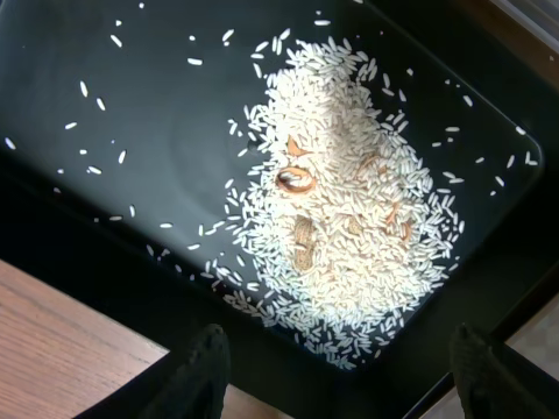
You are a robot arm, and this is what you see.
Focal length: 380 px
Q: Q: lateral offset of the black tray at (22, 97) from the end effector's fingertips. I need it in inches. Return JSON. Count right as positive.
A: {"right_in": -5.8}
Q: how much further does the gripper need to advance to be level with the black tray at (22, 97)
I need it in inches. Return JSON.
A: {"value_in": 4.3}
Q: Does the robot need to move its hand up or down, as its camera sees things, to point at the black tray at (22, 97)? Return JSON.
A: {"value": "up"}
